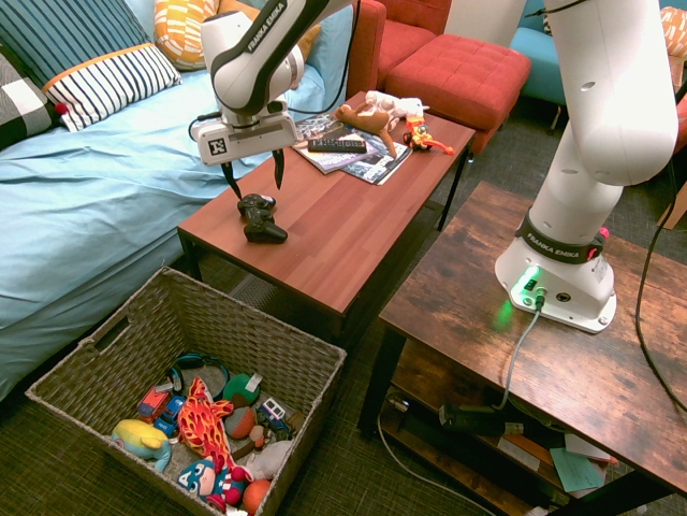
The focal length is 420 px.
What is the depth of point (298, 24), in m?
0.572
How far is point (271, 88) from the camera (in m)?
0.664
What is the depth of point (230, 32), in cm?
70.2
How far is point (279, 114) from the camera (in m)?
0.831
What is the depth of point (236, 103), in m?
0.658
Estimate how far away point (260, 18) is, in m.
0.585
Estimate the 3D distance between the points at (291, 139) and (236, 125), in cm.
12.3
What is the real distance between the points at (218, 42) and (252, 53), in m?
0.140
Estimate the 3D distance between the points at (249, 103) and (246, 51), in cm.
7.5
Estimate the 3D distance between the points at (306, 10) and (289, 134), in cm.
32.5
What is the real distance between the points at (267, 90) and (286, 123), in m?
0.194
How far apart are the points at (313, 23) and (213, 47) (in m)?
0.224
